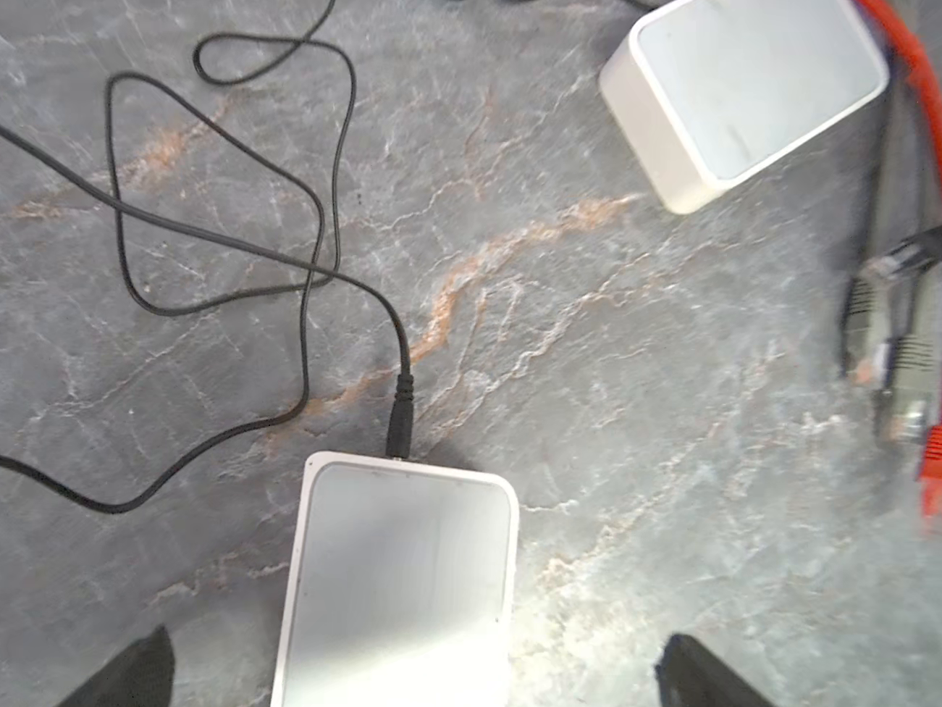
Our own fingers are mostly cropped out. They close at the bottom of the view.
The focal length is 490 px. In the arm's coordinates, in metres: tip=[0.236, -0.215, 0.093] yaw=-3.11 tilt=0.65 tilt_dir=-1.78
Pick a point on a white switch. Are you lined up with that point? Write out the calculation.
White switch: pixel (398, 557)
Where the gripper would land if lowered straight down: (364, 601)
Offset right in the picture: about 0.010 m
Offset up in the picture: about 0.012 m
Picture right, in the arm's axes = (cos(yaw), sin(yaw)) = (cos(-3.11), sin(-3.11)) = (-1.000, -0.032)
Picture up, in the arm's axes = (-sin(yaw), cos(yaw)) = (0.032, -1.000)
Move = offset right * picture right + offset up * picture up = 0.010 * (-1.000, -0.032) + 0.012 * (0.032, -1.000) = (-0.010, -0.012) m
New position = tip + move = (0.236, -0.215) + (-0.010, -0.012) = (0.226, -0.227) m
Distance to move = sqrt((-0.010)^2 + (-0.012)^2) = 0.016 m
Lined up (within 0.02 m)? 0.016 < 0.02, so yes
